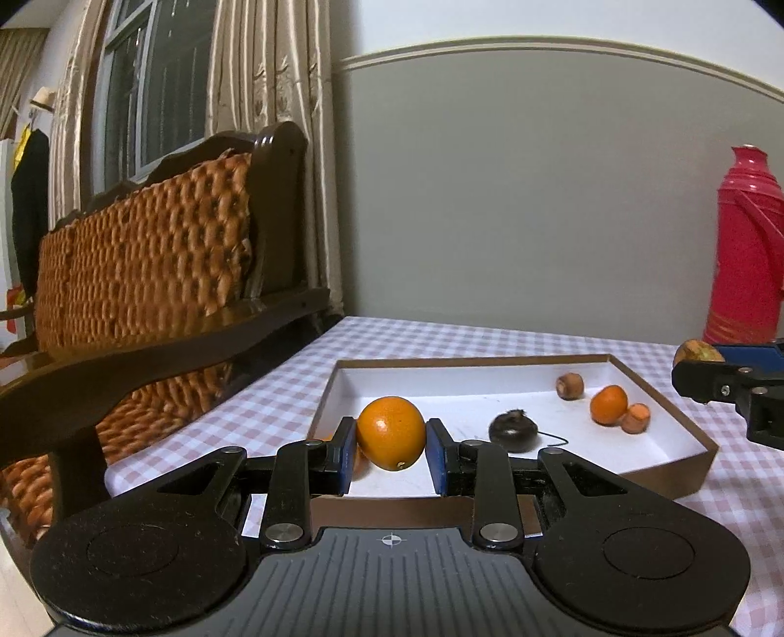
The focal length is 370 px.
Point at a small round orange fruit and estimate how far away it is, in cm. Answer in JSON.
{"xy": [390, 428], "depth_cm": 14.1}
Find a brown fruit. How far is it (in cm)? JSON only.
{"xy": [635, 421], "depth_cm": 29.9}
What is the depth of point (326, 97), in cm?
60.2
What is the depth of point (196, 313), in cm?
61.0
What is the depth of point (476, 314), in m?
0.689
